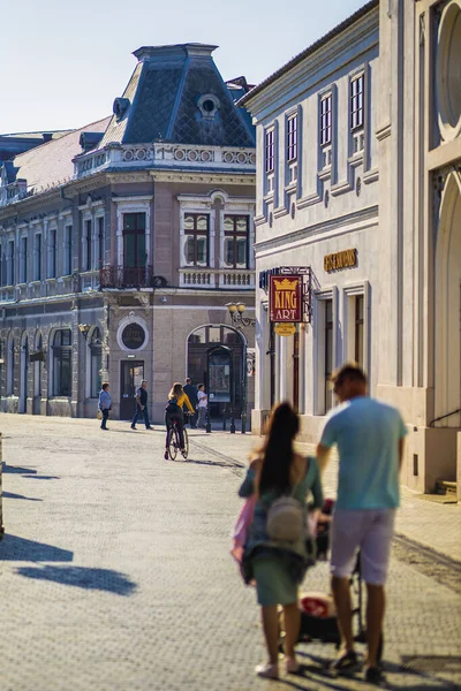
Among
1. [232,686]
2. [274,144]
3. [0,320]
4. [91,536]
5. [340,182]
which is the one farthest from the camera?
[0,320]

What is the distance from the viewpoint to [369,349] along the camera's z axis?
28.8 m

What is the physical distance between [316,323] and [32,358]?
3087 centimetres

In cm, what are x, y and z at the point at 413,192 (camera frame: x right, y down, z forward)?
(283, -236, 2250)

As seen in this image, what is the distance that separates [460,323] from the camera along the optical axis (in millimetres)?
21859

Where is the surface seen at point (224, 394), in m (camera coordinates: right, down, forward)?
(-0.24, 1.84, 54.62)

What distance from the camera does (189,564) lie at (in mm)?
13758

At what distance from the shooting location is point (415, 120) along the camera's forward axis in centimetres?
2258

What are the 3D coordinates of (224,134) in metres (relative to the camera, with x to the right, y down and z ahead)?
(-0.25, -8.19, 56.28)

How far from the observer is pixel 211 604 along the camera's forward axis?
1147 centimetres

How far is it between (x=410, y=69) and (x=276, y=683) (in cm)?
1583

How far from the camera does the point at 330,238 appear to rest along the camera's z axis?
1267 inches

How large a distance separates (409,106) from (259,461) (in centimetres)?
1498

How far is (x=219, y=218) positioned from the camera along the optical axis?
5553 cm

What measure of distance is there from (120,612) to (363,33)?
2084cm

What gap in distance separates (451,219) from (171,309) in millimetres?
33457

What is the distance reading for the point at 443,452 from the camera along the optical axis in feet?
71.1

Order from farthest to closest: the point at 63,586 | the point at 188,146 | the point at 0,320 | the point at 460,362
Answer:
the point at 0,320, the point at 188,146, the point at 460,362, the point at 63,586

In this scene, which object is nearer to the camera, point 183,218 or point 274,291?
point 274,291

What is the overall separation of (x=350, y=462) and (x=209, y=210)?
46885 millimetres

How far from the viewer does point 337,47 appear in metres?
31.5

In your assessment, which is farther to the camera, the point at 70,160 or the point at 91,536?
the point at 70,160

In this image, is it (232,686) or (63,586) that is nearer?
(232,686)
